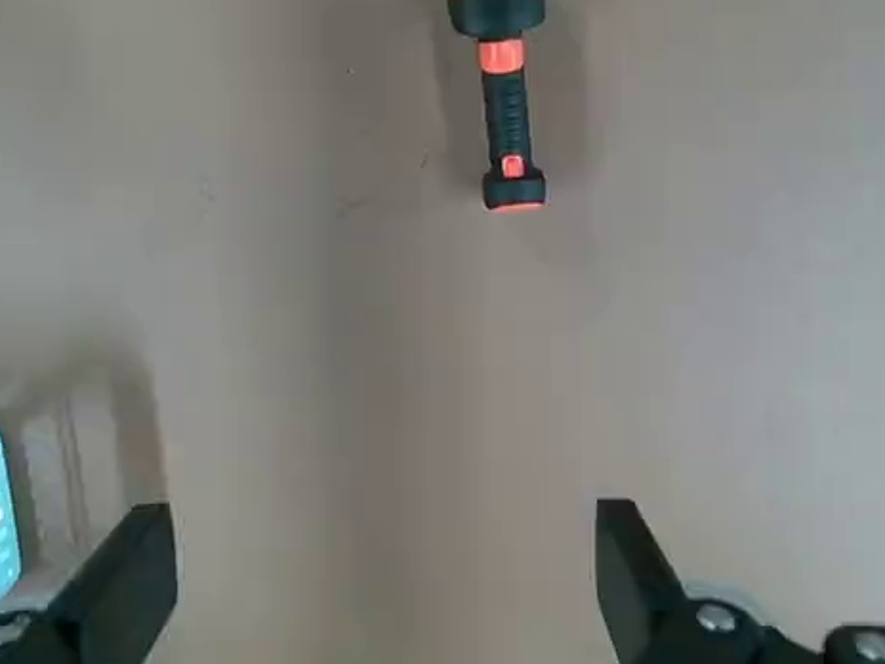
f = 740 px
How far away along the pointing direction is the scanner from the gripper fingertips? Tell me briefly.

The scanner: 40.2 cm.

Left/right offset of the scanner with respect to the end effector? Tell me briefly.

From here, 6.6 cm to the right.

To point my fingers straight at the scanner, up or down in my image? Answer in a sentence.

Nudge it up.

